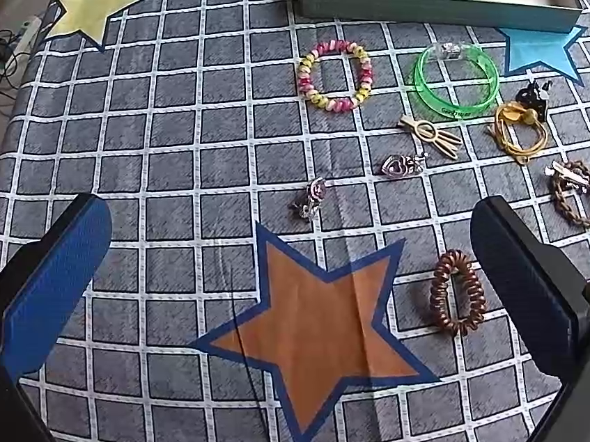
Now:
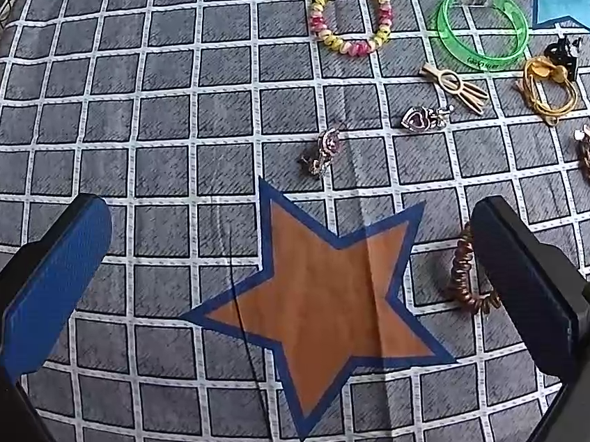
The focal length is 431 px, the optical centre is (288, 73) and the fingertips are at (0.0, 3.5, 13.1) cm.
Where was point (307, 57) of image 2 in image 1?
[296, 114]
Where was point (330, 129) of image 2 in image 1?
[318, 178]
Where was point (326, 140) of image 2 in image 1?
[314, 188]
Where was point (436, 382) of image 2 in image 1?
[422, 399]
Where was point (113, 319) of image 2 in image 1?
[127, 348]
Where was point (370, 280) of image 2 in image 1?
[356, 309]
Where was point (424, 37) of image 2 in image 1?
[402, 91]
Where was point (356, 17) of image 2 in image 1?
[340, 76]
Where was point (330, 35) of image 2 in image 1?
[316, 94]
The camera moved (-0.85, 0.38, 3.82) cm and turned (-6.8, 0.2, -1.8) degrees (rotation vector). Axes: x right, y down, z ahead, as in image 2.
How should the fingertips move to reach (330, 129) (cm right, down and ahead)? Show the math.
In image 1: (318, 178)
Lens distortion: small
Without the rotation = (318, 178) rotated by (6.8, -0.2, 1.8) degrees = (313, 126)
Parallax in x = 313 - 330 = -17 px
Pixels from centre = 313 - 288 = 25 px
Depth = (focal length × move right - pixels from centre × move ahead) / parallax = (431 × (-0.85) - 25 × 3.82) / (-17) = (-366.35 - 95.5) / (-17) = -461.85 / (-17) = 27.2 cm
Right of the camera = (x - centre x) × depth / focal length = (330 - 288) × 27.2 / 431 = 2.7 cm
Down from the camera = (y - centre y) × depth / focal length = (129 - 73) × 27.2 / 431 = 3.5 cm
From the fingertips = (right, down, depth) - fingertips = (2.7, 3.5, 27.2) - (0.0, 3.5, 13.1) = (2.7, 0.0, 14.1) cm
Is that point where the fingertips would close? no
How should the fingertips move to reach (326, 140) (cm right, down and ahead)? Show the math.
In image 1: (314, 188)
Lens distortion: small
Without the rotation = (314, 188) rotated by (6.8, -0.2, 1.8) degrees = (309, 135)
Parallax in x = 309 - 326 = -17 px
Pixels from centre = 309 - 288 = 21 px
Depth = (focal length × move right - pixels from centre × move ahead) / parallax = (431 × (-0.85) - 21 × 3.82) / (-17) = (-366.35 - 80.22) / (-17) = -446.57 / (-17) = 26.3 cm
Right of the camera = (x - centre x) × depth / focal length = (326 - 288) × 26.3 / 431 = 2.3 cm
Down from the camera = (y - centre y) × depth / focal length = (140 - 73) × 26.3 / 431 = 4.1 cm
From the fingertips = (right, down, depth) - fingertips = (2.3, 4.1, 26.3) - (0.0, 3.5, 13.1) = (2.3, 0.6, 13.2) cm
Is that point where the fingertips would close? no
